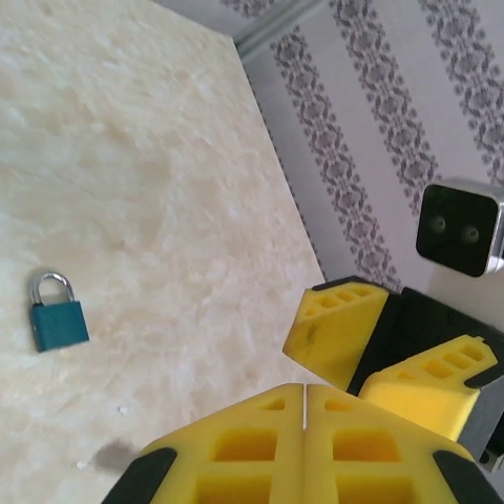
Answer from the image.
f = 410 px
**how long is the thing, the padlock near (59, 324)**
about 0.06m

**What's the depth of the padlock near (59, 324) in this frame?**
about 0.32m

